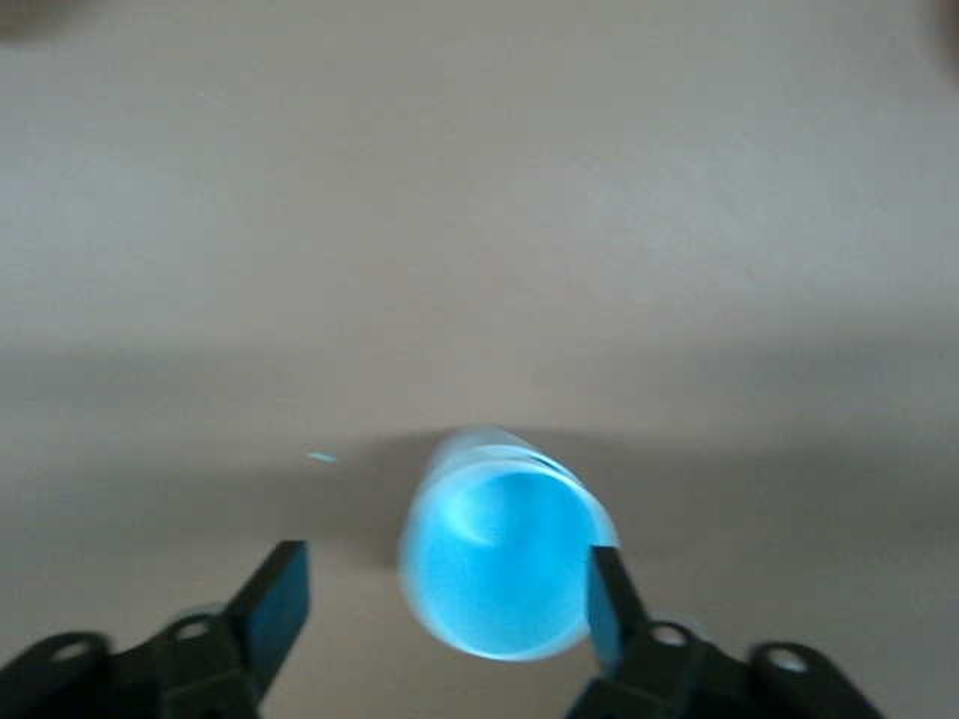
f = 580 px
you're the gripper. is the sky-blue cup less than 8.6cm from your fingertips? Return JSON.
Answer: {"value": false}
